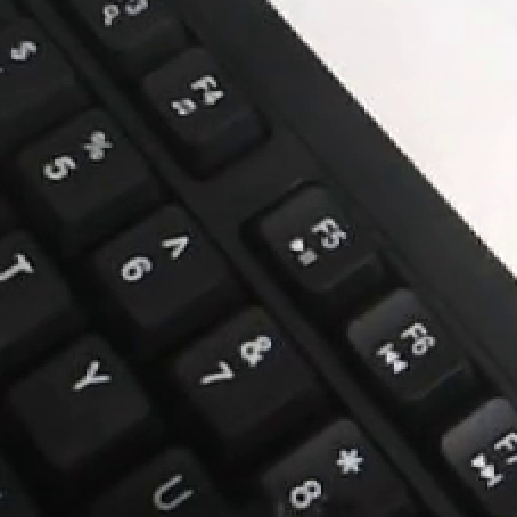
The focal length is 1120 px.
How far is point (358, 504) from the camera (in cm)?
13.6
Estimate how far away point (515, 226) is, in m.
0.176
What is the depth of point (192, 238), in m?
0.151
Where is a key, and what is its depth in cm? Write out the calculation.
Location: (165, 278)
Edge pixels: (132, 228), (198, 328)
Size in pixels = √((198 - 132)² + (328 - 228)²) = 120 px
Real size ≈ 1.7 cm
Depth = focal length · real size / size in pixels = 1120 · 1.7 / 120 = 15.9 cm
